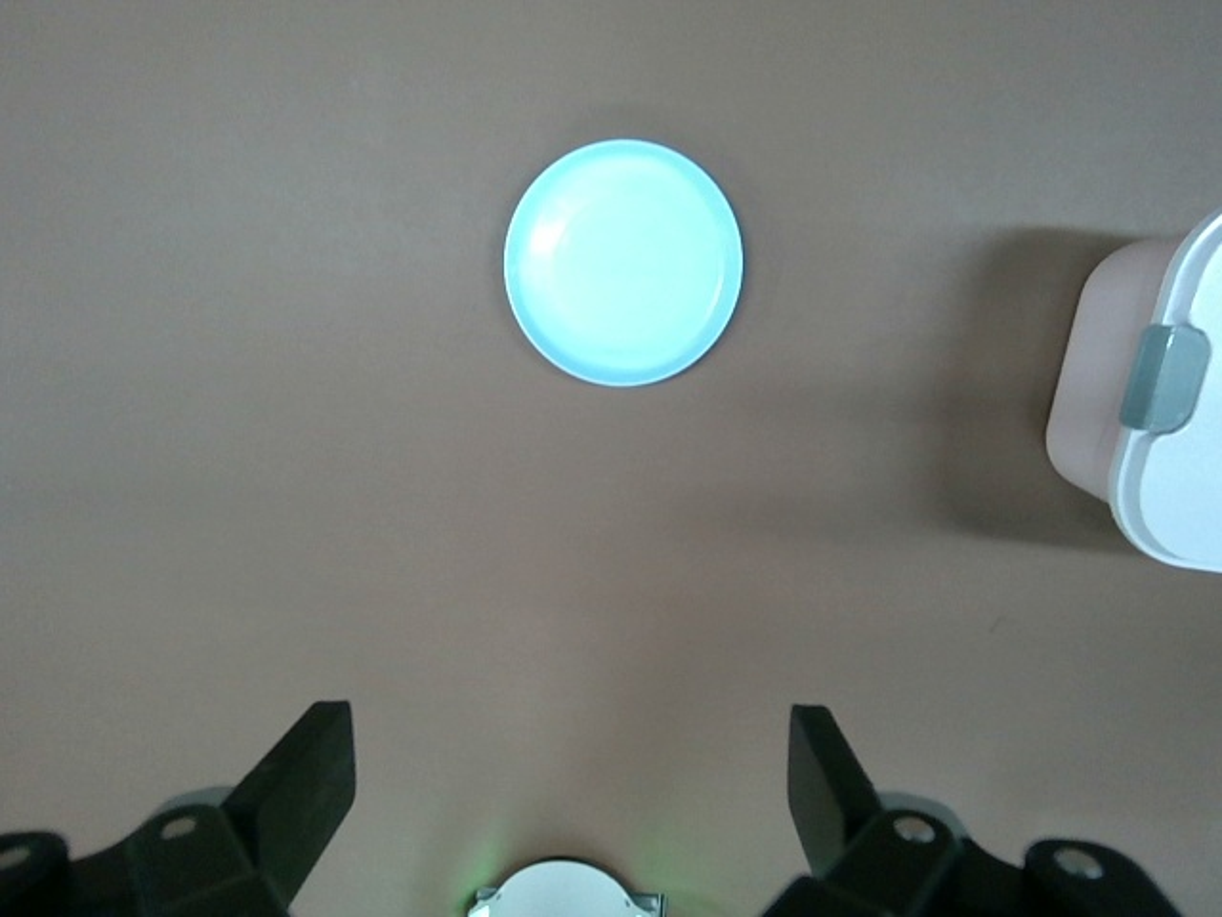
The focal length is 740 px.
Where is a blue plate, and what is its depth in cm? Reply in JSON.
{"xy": [625, 243], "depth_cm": 58.2}
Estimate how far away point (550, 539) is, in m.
0.646
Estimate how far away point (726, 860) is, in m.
0.718
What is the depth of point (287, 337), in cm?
61.0
